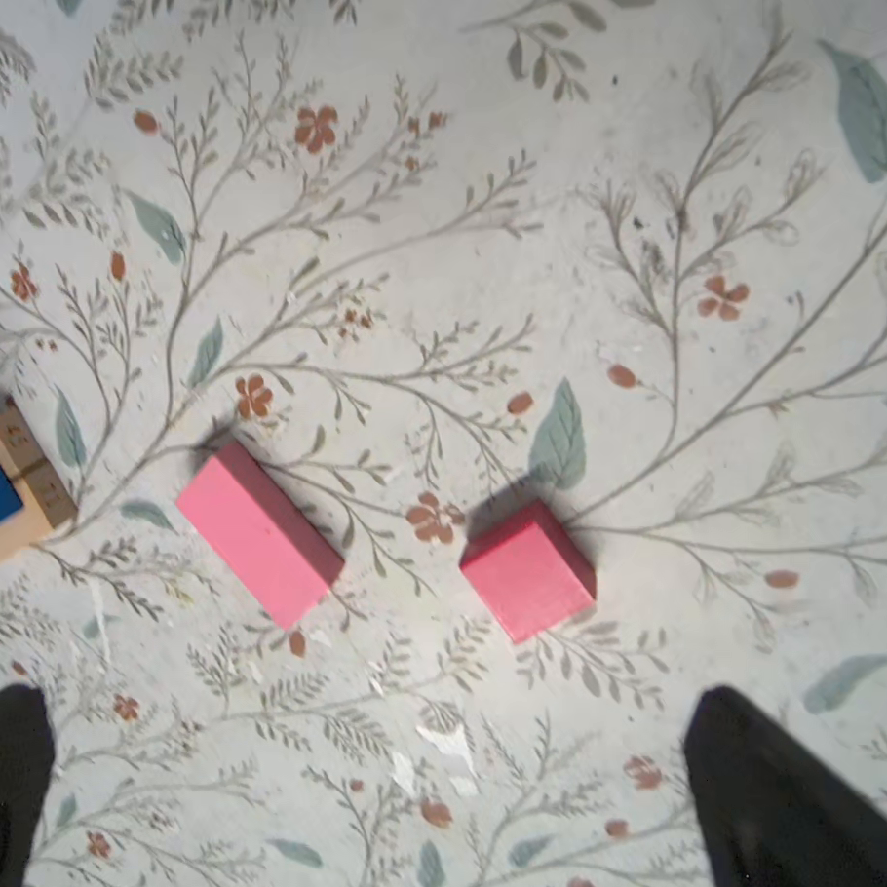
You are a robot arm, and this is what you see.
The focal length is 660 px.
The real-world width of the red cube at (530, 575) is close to 3.3 cm.
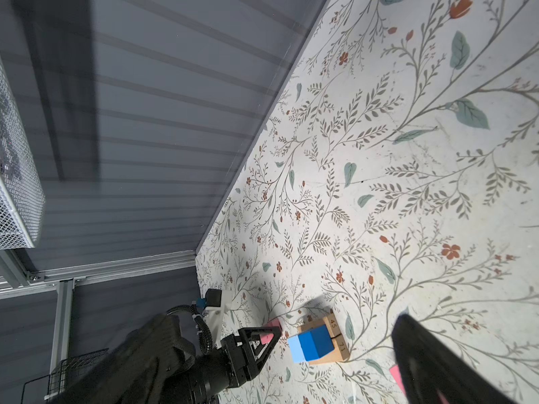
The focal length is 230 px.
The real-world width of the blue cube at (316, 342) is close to 4.1 cm.
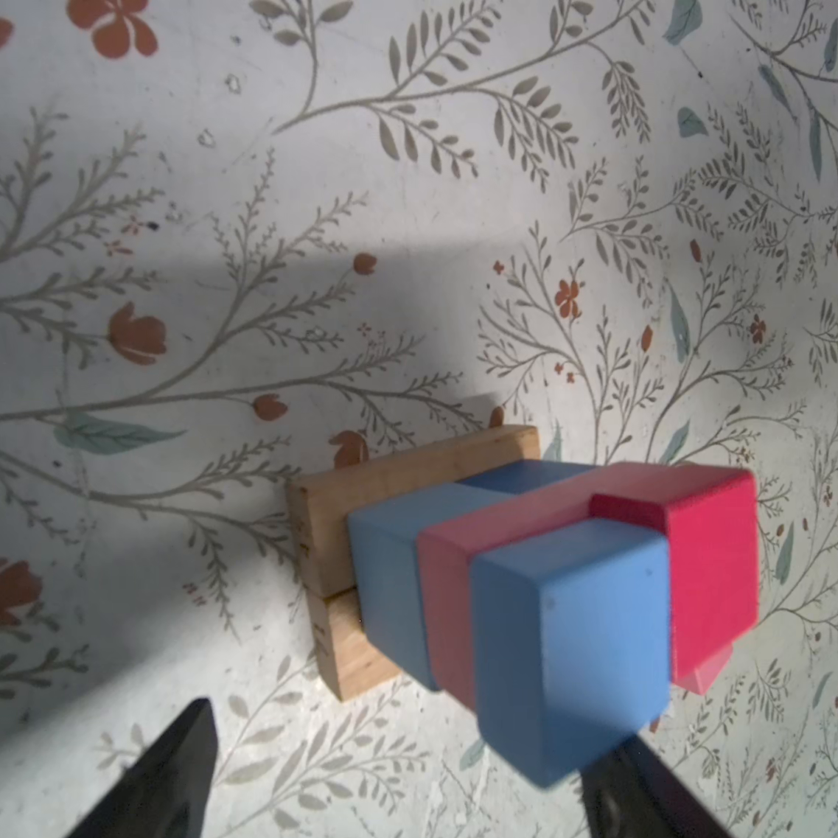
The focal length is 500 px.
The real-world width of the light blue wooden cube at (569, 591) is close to 3.2 cm.
